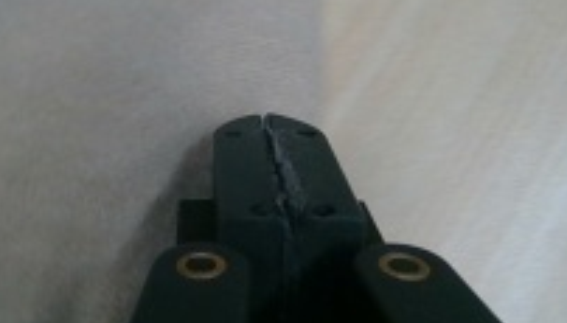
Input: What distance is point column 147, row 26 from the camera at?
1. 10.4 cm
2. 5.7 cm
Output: 1.
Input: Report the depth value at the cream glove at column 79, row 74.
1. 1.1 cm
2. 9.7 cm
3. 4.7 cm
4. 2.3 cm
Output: 2.
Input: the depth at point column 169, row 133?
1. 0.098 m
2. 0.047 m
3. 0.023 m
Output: 1.
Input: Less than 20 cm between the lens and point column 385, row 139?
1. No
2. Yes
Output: 2.
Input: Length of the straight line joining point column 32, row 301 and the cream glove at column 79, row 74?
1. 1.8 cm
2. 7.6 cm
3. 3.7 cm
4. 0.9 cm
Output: 3.
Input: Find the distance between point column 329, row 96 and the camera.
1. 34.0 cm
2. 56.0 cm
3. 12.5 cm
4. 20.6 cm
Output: 3.
